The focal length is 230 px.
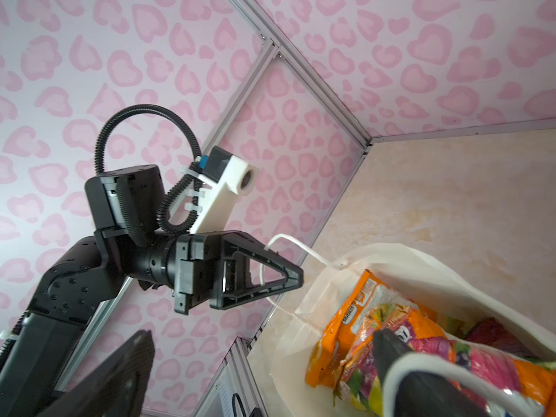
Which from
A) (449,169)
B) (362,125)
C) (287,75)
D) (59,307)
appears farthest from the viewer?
(362,125)

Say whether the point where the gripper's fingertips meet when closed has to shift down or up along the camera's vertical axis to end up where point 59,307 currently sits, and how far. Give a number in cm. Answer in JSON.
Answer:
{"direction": "down", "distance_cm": 4.0}

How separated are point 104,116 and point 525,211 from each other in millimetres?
810

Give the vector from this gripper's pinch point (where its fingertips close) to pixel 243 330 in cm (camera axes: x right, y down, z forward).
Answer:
(-10.7, 32.0, 65.3)

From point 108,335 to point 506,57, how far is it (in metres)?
0.99

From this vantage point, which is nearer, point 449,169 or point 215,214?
point 215,214

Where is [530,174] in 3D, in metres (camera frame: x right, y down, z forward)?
(0.395, -0.051, 0.398)

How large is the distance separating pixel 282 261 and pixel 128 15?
63.0 cm

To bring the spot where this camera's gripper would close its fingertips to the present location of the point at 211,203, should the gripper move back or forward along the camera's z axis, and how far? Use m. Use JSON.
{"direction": "forward", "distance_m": 0.128}

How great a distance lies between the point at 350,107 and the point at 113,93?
2.066 feet

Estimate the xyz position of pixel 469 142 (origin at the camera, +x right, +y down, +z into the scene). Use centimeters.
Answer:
(38.4, -12.3, 50.1)

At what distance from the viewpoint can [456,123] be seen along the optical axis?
0.55 m

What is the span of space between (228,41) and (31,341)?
25.74 inches

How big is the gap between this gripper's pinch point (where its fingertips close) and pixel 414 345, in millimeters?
151

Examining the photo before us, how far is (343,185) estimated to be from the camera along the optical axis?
817 millimetres

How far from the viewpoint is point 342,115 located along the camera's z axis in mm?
736

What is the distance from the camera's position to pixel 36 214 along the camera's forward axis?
49.2 cm

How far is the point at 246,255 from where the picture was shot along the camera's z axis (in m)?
0.22

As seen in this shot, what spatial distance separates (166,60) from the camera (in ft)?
1.78

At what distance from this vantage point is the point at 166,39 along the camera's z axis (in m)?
0.54

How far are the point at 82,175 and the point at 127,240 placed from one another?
1.365 feet

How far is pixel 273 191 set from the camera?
2.358 ft

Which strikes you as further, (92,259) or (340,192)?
(340,192)

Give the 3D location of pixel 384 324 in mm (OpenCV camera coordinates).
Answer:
(94, 97, 215)

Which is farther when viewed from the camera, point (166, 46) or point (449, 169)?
point (166, 46)

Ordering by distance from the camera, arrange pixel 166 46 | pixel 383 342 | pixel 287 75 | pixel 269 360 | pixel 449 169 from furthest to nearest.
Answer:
pixel 287 75
pixel 269 360
pixel 166 46
pixel 449 169
pixel 383 342

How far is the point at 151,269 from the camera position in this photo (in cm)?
23.7
